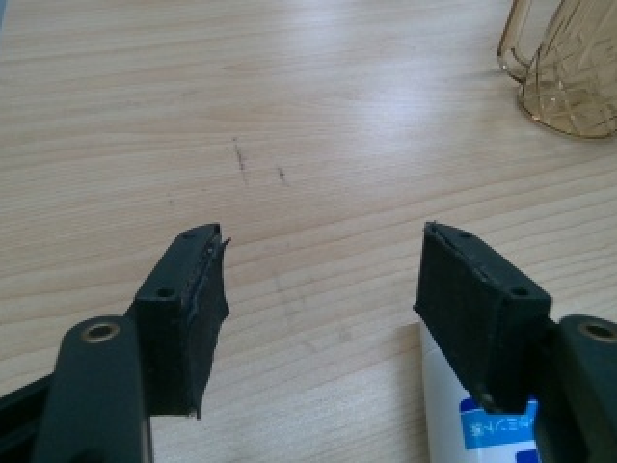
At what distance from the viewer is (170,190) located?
0.226 metres

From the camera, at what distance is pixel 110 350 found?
2.45 inches

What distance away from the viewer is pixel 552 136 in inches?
11.14

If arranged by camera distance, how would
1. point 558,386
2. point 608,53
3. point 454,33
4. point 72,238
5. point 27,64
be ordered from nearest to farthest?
1. point 558,386
2. point 72,238
3. point 608,53
4. point 27,64
5. point 454,33

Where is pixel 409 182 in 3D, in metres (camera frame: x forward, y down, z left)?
(0.244, -0.028, -0.057)

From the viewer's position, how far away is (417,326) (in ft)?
0.615

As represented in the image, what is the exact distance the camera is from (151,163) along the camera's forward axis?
0.778 feet

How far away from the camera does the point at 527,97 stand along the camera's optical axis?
0.295 metres

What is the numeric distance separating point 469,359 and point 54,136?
261 mm

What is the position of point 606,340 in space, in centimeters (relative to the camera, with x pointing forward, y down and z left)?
(6.7, 1.7, -4.6)

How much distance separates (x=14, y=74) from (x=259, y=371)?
0.911 ft

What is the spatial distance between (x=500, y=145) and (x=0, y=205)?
29.4 centimetres

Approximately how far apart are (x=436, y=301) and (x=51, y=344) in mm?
156

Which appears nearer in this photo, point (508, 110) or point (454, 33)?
point (508, 110)

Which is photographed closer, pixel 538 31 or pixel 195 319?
pixel 195 319

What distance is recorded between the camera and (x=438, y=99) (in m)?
0.300

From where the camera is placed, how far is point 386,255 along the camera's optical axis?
21.0 cm
